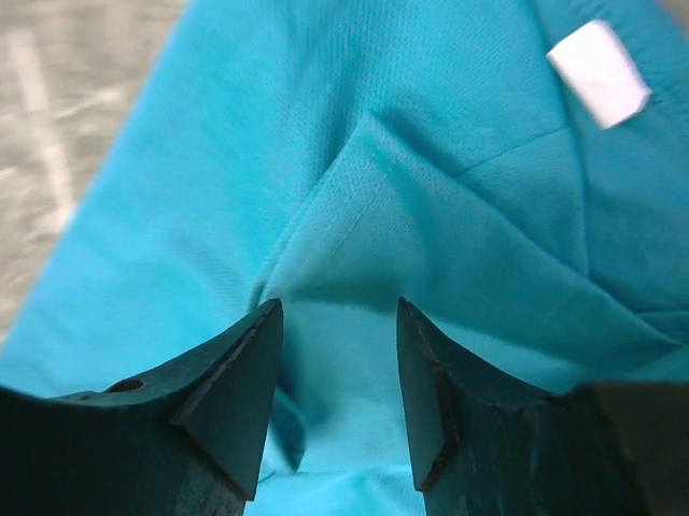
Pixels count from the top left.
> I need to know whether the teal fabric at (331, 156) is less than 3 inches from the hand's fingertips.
Yes
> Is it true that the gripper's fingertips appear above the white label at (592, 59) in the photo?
No.
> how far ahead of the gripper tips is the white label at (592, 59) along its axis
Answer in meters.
Approx. 0.030 meters.
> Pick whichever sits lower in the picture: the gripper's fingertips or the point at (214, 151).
The gripper's fingertips are lower in the picture.
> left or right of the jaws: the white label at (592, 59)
The white label at (592, 59)? right.
